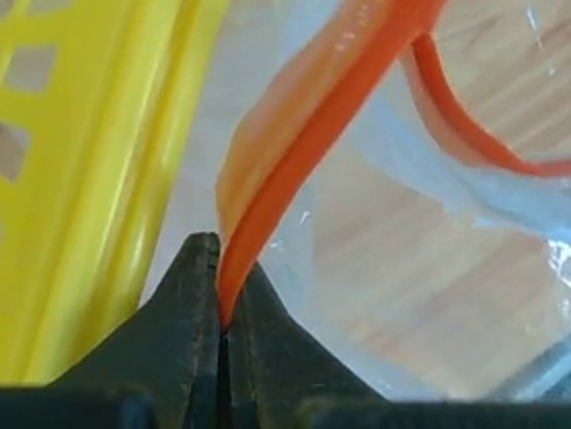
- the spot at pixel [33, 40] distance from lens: 6 inches.
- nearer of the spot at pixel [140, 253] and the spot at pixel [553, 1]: The spot at pixel [140, 253].
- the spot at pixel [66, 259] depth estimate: 4 inches.
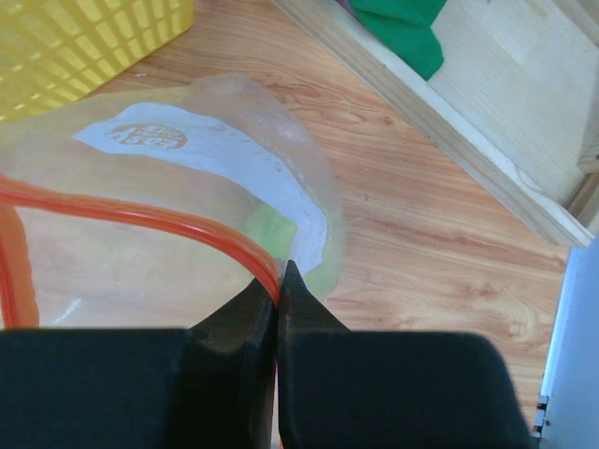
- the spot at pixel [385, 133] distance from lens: 16 inches.
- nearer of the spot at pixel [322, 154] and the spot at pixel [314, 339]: The spot at pixel [314, 339].
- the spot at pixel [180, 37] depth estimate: 14 inches.
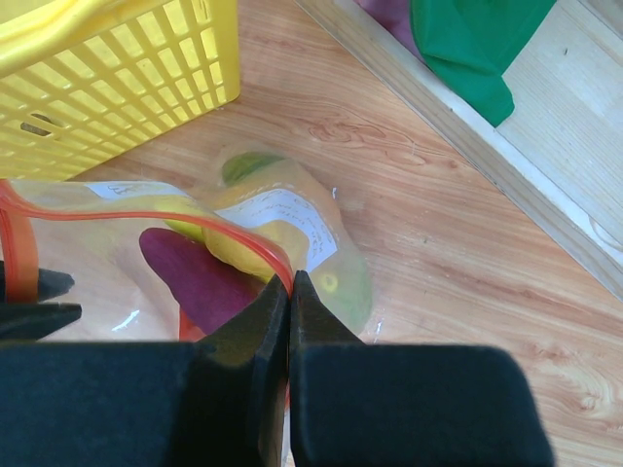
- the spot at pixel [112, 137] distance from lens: 13 inches.
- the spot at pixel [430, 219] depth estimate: 16 inches.
